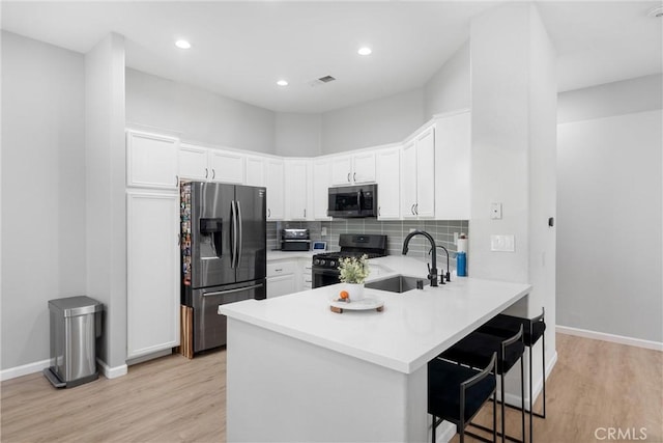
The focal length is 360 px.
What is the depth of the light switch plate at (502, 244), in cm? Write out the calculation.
Edges: (490, 243), (515, 243)
True span ≈ 18.0 cm
Span in the image = 515 - 490 = 25 px
Depth = focal length × true span / span in the image = 360 × 18.0 / 25 = 259.2 cm
